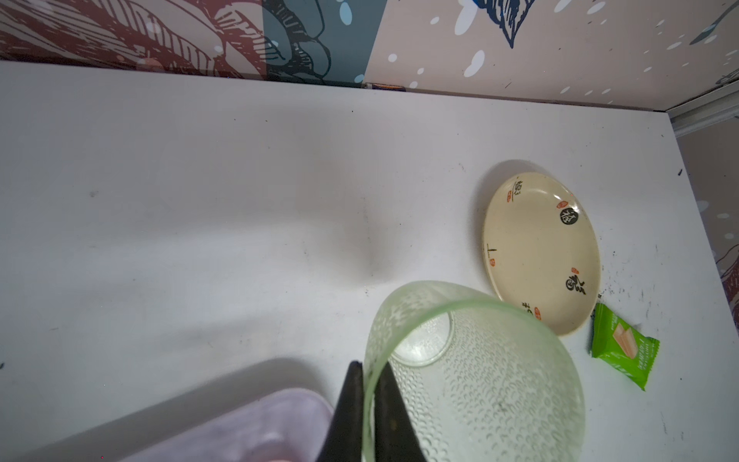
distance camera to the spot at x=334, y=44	21.4cm
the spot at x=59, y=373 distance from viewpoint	14.4cm
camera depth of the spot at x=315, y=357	18.7cm
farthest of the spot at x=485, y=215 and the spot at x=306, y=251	the spot at x=485, y=215
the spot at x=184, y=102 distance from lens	18.9cm
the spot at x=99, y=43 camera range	17.8cm
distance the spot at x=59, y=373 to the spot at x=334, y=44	26.9cm
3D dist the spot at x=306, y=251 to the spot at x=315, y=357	7.2cm
